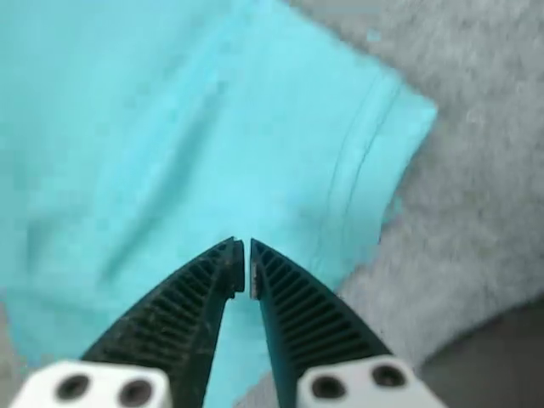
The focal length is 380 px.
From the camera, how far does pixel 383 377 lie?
0.078 meters

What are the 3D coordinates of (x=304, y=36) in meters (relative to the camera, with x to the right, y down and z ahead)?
(0.015, -0.067, 0.159)

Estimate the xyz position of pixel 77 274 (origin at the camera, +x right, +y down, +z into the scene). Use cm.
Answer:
(-9.2, 3.6, 18.9)

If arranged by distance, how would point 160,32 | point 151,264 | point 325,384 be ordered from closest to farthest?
1. point 325,384
2. point 160,32
3. point 151,264

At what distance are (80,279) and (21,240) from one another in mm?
33

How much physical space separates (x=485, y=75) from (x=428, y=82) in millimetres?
24

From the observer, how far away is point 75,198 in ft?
0.588

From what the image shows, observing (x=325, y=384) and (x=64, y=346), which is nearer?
(x=325, y=384)

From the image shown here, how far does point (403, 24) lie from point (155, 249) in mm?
147

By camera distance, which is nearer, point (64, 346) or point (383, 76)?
point (383, 76)

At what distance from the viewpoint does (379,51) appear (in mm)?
161

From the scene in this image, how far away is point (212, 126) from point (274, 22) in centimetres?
4.9

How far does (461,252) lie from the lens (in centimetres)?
18.6

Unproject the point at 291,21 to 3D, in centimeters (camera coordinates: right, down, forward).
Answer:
(0.9, -7.2, 15.7)

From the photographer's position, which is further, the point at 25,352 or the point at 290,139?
the point at 25,352

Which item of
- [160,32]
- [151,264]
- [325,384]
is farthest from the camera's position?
[151,264]

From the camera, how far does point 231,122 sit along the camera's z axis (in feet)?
0.551

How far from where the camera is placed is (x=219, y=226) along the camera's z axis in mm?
180

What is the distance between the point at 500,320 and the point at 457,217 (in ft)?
0.204

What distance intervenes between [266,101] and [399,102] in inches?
2.22

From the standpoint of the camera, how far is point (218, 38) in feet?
0.520

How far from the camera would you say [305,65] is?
162mm

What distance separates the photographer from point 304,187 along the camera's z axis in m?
0.175
